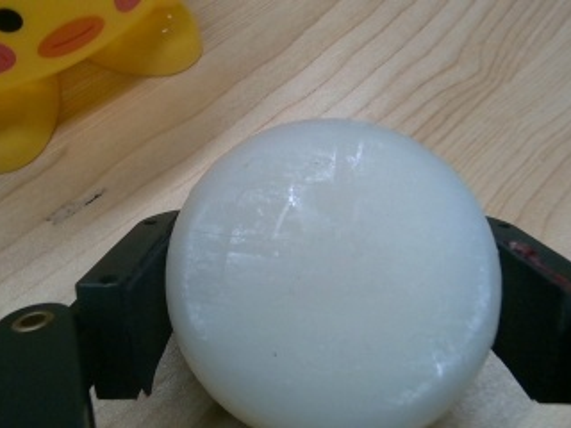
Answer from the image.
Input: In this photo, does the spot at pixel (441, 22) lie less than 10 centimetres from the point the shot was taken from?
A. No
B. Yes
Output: A.
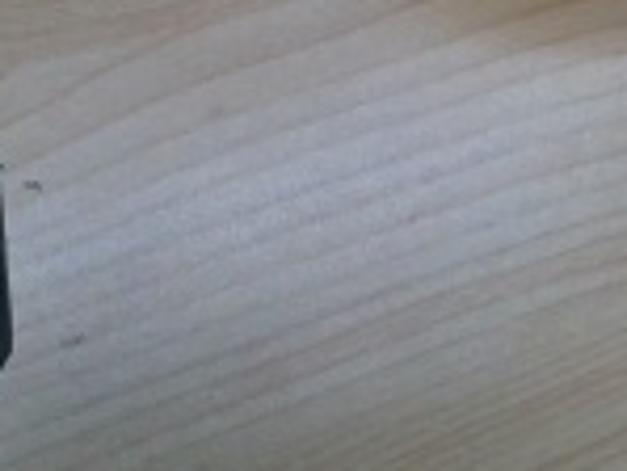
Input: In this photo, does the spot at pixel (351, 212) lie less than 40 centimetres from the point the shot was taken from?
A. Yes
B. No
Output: A.
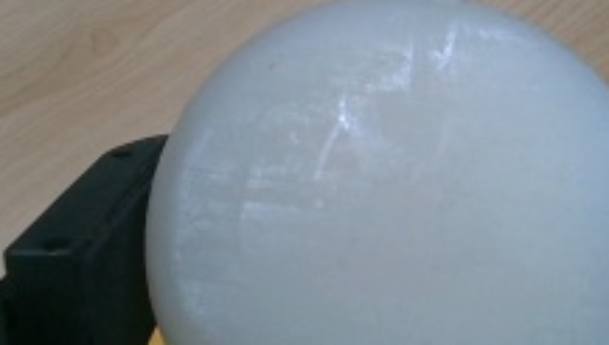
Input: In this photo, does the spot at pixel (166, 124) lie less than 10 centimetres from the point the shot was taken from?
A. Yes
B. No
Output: B.
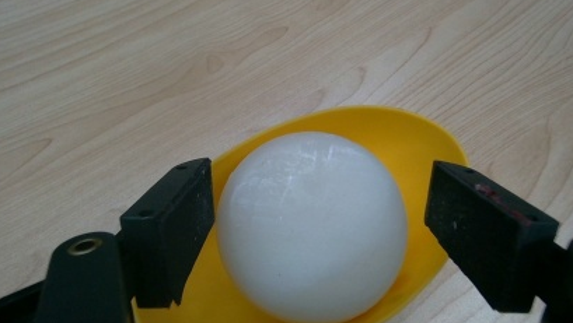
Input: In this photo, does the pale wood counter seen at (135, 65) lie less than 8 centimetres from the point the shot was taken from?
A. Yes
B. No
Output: B.
